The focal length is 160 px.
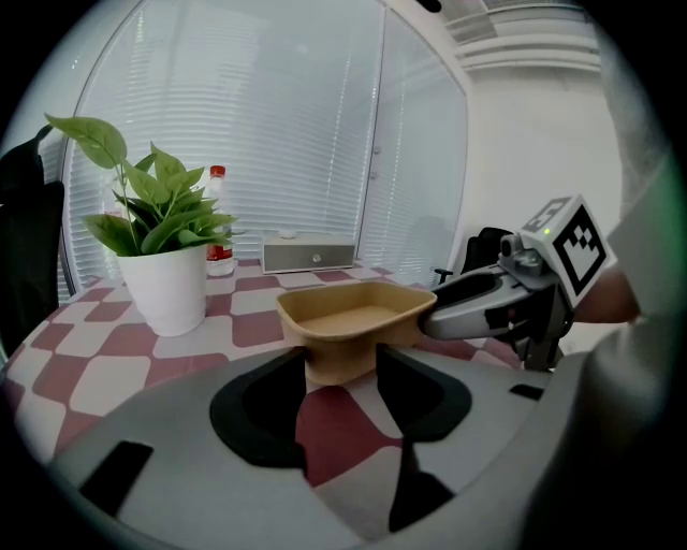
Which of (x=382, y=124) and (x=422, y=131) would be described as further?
(x=422, y=131)

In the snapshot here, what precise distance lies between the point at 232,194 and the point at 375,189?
53.4 centimetres

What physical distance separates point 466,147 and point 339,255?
5.370 feet

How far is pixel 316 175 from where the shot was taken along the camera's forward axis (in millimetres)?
504

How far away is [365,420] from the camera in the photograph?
0.314 feet

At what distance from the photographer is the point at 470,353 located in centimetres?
16.2

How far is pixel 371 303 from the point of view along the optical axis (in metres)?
0.247

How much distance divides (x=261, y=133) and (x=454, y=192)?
4.442ft

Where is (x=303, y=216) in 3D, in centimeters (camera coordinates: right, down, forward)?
(-13.0, -18.8, 53.1)

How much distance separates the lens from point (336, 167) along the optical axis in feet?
1.735

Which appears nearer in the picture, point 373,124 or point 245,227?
point 245,227

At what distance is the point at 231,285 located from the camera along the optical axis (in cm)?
26.9

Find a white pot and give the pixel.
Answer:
(163, 289)

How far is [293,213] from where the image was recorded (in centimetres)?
50.9

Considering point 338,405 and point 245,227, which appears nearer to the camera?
point 338,405

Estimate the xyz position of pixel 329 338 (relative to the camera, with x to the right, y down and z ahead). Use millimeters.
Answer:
(-8, 42, 95)

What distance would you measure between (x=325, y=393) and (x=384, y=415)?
0.167 feet

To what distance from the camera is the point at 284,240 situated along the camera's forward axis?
0.382 meters
